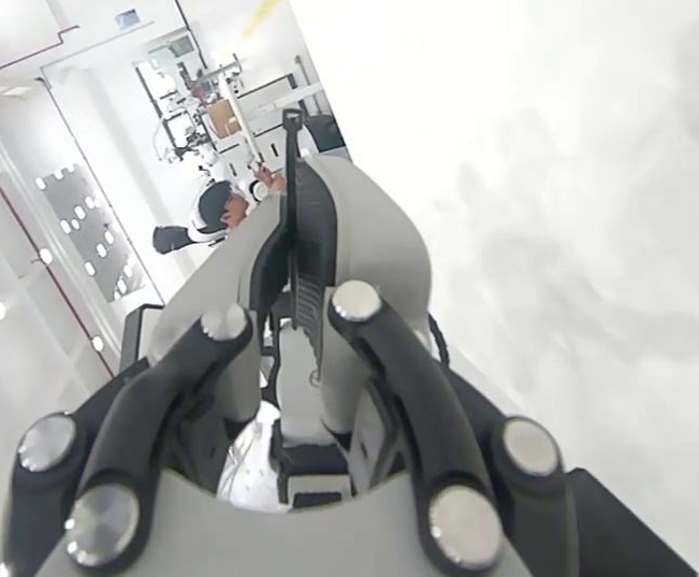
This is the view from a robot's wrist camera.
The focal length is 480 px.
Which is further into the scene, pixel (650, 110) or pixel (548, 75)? Pixel (548, 75) is deeper.
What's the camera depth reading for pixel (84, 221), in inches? Roughly 229.6in.
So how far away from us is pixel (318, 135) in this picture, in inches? 120.0in from the camera.
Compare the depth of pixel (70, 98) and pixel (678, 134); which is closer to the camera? Pixel (678, 134) is nearer.
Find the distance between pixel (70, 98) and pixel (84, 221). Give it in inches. Somewhere around 63.0in.
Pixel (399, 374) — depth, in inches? Estimated at 3.2in.
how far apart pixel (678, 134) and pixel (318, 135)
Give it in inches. roughly 120.3in
